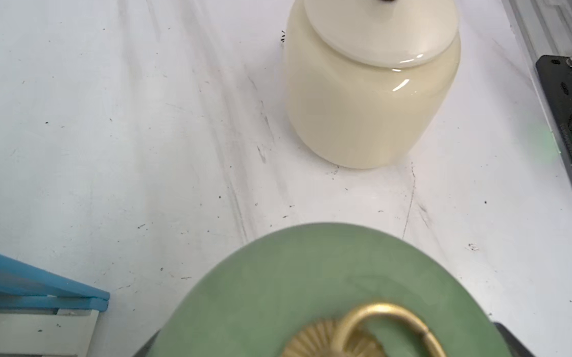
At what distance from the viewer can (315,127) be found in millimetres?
240

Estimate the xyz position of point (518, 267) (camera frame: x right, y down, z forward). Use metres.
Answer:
(0.175, 0.062, 0.247)

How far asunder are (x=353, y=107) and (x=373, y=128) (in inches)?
0.94

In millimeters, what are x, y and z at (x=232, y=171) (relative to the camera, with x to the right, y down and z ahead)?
(-39, -6, 273)

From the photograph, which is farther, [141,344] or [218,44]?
[218,44]

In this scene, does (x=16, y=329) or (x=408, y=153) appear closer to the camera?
(x=16, y=329)

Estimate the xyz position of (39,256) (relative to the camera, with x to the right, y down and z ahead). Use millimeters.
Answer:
(-157, 45, 247)

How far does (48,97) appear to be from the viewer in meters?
0.29

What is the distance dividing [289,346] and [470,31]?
0.39 m

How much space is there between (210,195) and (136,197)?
0.05 metres

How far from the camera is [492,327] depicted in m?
0.07

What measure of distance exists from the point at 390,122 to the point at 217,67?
0.569 ft

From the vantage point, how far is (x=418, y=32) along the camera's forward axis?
182 millimetres

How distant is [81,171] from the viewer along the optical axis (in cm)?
27.1

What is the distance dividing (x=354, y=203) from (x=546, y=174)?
174mm

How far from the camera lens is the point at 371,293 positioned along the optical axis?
0.07 metres

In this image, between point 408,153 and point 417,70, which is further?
point 408,153

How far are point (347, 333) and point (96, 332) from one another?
0.704 feet

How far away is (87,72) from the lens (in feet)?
1.00

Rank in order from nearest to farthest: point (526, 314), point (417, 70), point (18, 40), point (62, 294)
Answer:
point (417, 70) < point (62, 294) < point (526, 314) < point (18, 40)

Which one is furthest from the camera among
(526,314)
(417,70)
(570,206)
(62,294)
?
(570,206)

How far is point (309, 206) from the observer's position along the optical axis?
263mm

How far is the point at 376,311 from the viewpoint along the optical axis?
0.07m
